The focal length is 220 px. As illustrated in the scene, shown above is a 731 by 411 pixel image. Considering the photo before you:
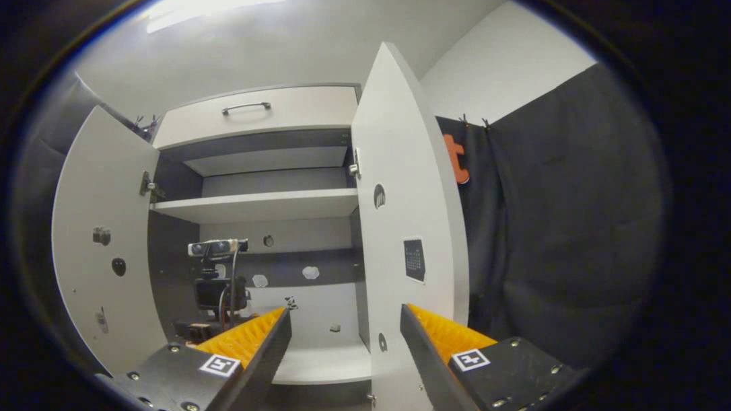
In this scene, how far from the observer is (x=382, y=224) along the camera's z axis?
28.1 centimetres

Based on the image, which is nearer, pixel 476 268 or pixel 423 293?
pixel 423 293

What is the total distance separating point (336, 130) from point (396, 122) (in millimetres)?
260

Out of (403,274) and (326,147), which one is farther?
(326,147)

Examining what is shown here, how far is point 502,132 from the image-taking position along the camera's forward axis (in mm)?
926

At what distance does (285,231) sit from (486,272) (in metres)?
0.905

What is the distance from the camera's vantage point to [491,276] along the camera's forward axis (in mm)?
875

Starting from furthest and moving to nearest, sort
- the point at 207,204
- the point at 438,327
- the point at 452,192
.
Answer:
the point at 207,204 → the point at 452,192 → the point at 438,327

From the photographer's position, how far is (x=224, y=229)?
0.614 metres

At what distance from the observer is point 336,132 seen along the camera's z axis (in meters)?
0.449

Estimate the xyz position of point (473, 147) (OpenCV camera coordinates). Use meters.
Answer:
(0.563, -0.343, 0.990)

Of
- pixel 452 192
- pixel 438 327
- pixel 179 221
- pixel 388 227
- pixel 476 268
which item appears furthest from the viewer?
pixel 476 268

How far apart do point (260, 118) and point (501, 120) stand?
1.136m

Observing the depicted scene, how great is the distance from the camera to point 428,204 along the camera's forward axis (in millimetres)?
171

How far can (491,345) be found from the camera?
6.7 cm

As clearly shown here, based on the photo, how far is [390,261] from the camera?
0.841ft

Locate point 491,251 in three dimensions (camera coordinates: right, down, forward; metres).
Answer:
(0.602, 0.234, 0.885)

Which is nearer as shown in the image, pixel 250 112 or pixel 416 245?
pixel 416 245

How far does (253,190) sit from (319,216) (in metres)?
0.245

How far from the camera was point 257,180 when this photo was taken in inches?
25.38

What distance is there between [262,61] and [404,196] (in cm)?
178.5

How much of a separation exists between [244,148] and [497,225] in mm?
1078

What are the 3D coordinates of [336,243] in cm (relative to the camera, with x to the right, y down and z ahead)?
(-9.6, 14.5, 70.4)
